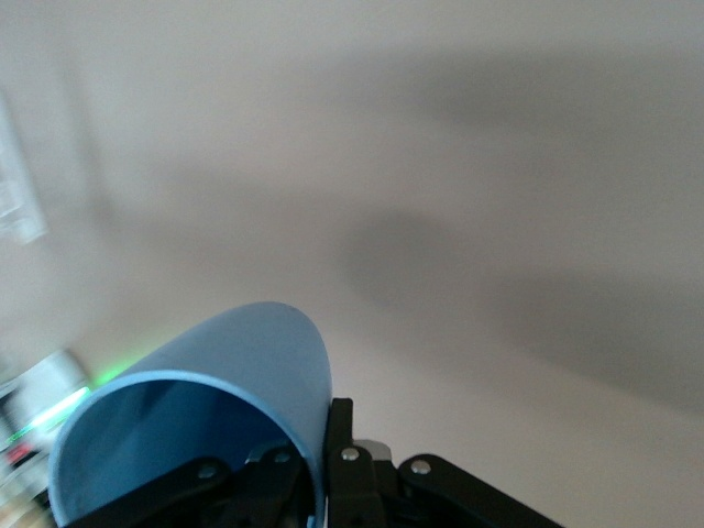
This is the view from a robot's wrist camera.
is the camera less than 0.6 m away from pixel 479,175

Yes.

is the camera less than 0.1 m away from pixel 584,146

No.

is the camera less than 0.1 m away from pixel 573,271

No.

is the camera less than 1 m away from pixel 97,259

Yes.

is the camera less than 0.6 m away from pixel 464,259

Yes.

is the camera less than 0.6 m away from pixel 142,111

Yes.

